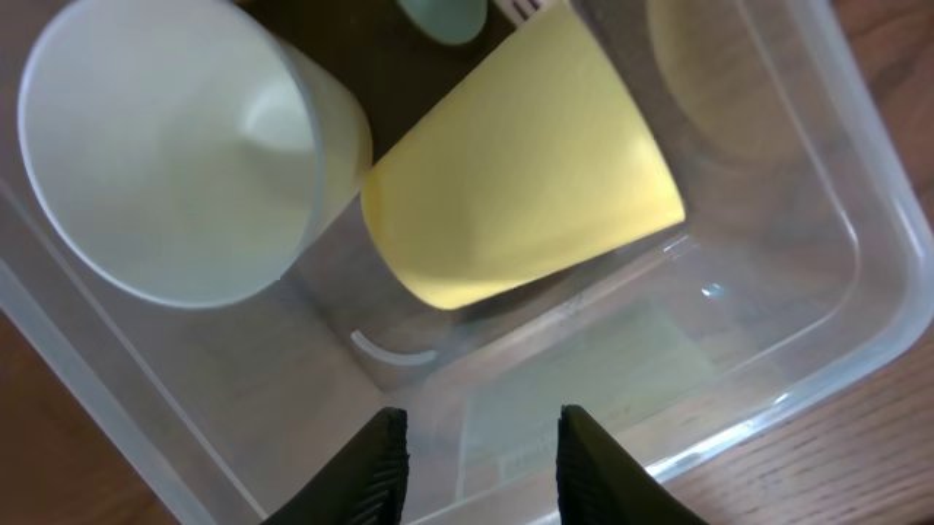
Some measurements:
**Quick check: is the pale round plastic cup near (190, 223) to the right of the end effector? True or false?**
False.

**State whether the pale round plastic cup lies to the right or left of the pale yellow bowl near (520, 184) as seen in the image.**
Left.

**Down or up — which way should the gripper shift in the frame to retreat from the pale yellow bowl near (520, 184)?**
Down.

